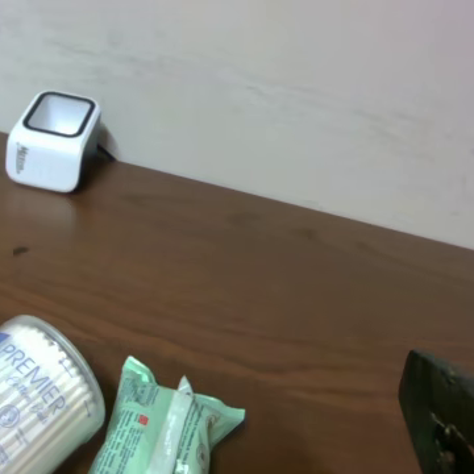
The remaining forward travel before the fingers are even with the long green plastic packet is 0.099 m.
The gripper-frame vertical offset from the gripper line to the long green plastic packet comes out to 0.123 m down.
